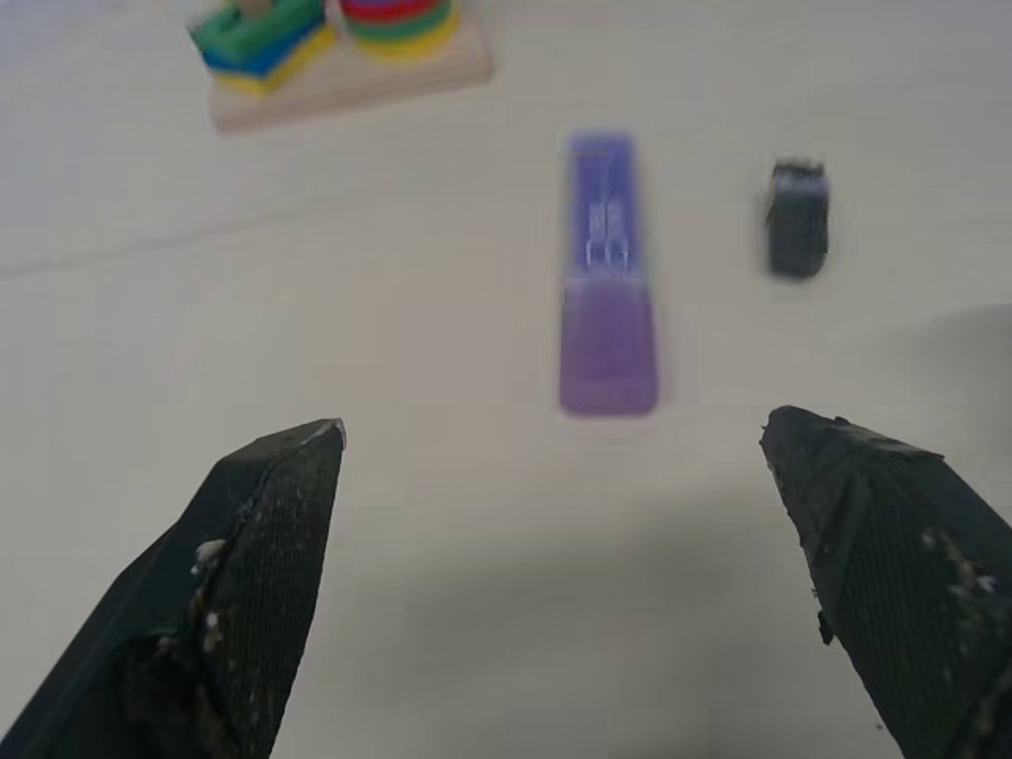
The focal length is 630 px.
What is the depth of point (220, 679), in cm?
6.1
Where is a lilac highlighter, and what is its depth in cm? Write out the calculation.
Position in the image: (609, 354)
Edges: (566, 275), (645, 275)
Span in the image = 645 - 566 = 79 px
Actual span ≈ 2.3 cm
Depth = focal length × actual span / span in the image = 630 × 2.3 / 79 = 18.3 cm
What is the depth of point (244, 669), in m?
0.065
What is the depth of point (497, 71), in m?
0.294
